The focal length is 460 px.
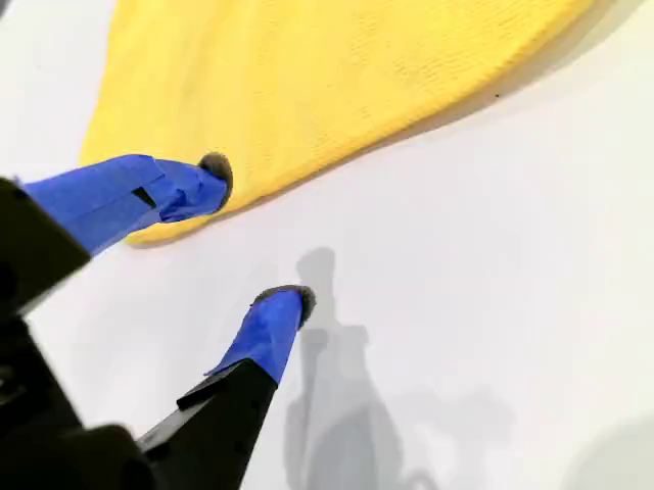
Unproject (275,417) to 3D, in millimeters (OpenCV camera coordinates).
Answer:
(-20, 62, 166)

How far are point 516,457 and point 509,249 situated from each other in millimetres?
55

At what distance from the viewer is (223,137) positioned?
217 mm

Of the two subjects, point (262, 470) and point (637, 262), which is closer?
point (637, 262)

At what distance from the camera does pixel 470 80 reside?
14.5cm

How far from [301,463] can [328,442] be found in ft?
0.04

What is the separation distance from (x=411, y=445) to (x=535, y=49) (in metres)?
0.12

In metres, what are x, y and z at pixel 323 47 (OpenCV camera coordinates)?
(-0.003, -0.079, 0.185)

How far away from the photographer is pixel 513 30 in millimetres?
136

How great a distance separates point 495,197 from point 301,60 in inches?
4.05

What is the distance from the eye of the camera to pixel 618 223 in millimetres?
116

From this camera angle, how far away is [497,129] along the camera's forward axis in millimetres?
141

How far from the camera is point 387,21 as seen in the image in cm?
16.6

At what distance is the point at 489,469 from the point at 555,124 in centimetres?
9.6

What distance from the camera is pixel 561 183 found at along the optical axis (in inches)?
4.95

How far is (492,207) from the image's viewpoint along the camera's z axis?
137mm

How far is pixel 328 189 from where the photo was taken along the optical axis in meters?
0.18

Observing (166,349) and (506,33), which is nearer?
(506,33)

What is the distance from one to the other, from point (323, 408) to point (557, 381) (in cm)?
7.5

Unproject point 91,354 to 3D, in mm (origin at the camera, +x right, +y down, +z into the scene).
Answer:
(-120, 56, 234)
